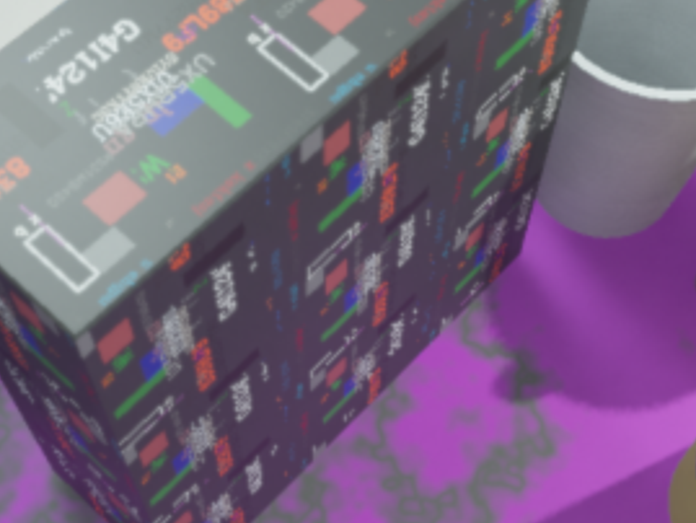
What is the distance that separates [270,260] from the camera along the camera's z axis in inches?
12.30

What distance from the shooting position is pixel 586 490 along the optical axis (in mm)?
459

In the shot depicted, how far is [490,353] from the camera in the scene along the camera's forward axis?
482 millimetres

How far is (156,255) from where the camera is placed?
0.886 ft

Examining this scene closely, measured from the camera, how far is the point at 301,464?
452 millimetres

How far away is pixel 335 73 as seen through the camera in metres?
0.290
